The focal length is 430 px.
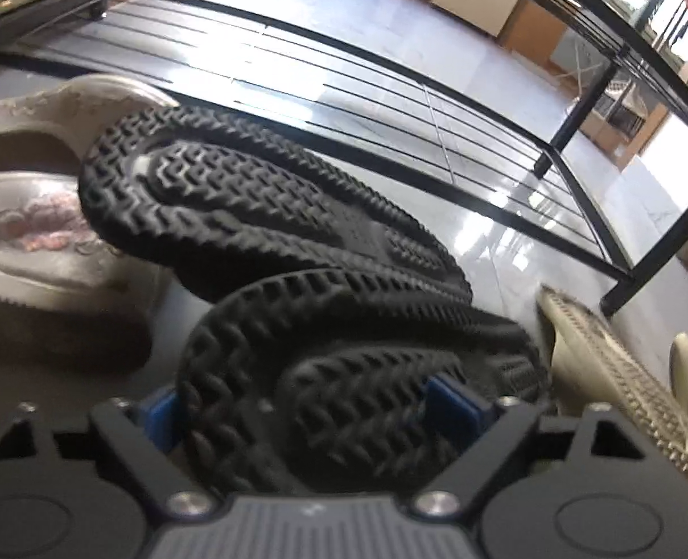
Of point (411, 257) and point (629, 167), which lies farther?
point (629, 167)

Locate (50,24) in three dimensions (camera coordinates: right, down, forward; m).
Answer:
(-0.371, -0.336, 0.378)

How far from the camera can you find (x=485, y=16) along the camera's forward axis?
2.067 m

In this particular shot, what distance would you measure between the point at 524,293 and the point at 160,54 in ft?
1.700

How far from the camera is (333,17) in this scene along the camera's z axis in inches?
36.22

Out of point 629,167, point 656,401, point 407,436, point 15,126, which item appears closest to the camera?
point 407,436

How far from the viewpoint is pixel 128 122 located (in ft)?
0.580

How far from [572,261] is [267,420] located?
0.519 meters

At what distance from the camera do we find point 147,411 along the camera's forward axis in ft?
0.336

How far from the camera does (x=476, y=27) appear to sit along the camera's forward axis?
212.7cm

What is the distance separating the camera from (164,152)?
17.5 centimetres

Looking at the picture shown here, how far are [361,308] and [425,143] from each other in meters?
0.452

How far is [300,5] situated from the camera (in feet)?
2.998

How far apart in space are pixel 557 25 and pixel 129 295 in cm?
271.8

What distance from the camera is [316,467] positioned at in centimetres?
12.7

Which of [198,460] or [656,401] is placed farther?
[656,401]

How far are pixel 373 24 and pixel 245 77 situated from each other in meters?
0.748

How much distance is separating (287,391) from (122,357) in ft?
0.333

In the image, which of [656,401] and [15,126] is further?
[656,401]

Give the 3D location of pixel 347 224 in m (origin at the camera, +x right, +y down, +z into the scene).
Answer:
(0.002, -0.032, 0.244)

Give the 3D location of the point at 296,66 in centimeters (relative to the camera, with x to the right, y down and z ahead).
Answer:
(-6.5, -31.2, 56.7)

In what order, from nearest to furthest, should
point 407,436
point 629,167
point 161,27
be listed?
point 407,436 < point 161,27 < point 629,167

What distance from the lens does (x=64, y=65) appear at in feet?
0.904
